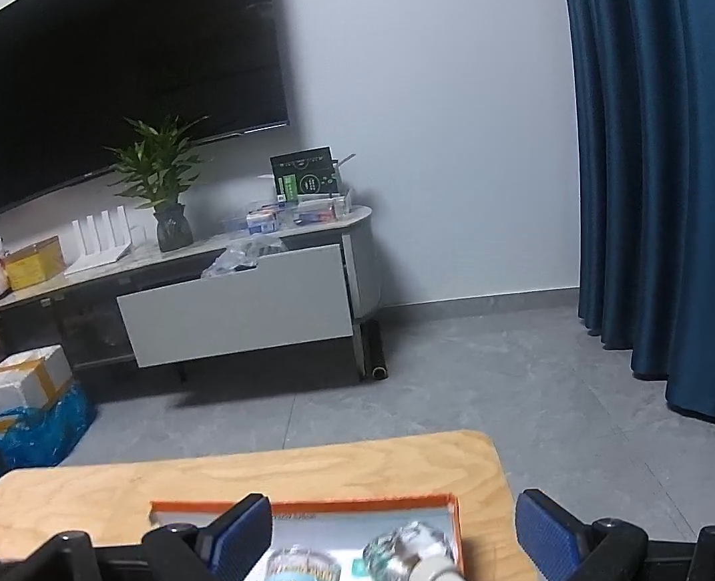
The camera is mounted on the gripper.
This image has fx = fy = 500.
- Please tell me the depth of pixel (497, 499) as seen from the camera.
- around 33.4 centimeters
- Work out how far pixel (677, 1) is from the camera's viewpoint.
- around 80.6 centimeters
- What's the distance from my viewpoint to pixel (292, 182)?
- around 153.0 centimeters
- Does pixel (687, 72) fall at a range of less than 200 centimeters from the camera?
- yes
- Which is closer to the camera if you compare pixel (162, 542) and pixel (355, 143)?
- pixel (162, 542)
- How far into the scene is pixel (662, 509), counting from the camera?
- around 72.0 centimeters
